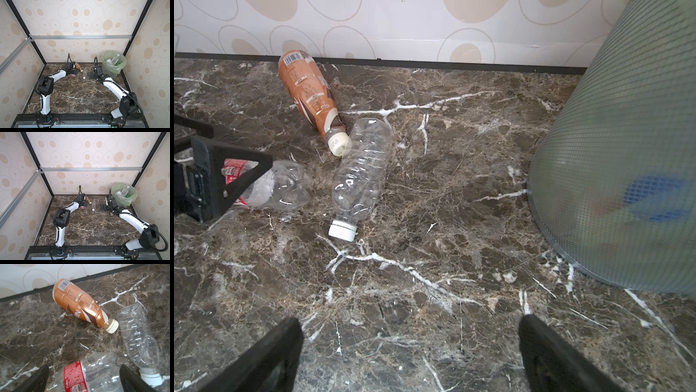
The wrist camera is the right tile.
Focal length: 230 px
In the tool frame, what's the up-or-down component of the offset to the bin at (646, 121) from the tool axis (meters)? up by 0.07
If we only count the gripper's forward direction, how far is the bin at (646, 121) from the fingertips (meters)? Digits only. 0.08
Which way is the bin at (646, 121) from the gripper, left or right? right
